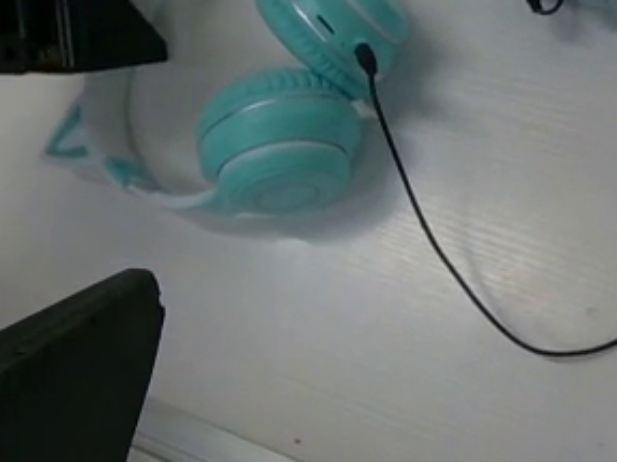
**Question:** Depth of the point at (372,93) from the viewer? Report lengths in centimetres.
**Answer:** I'd estimate 44.3 centimetres.

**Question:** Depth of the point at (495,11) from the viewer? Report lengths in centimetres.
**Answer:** I'd estimate 45.1 centimetres.

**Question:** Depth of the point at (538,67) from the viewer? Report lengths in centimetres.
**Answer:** I'd estimate 43.5 centimetres.

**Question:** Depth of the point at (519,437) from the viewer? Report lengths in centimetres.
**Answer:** I'd estimate 40.5 centimetres.

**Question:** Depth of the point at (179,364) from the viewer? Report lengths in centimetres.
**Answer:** I'd estimate 49.5 centimetres.

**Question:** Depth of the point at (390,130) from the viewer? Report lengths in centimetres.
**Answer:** I'd estimate 46.5 centimetres.

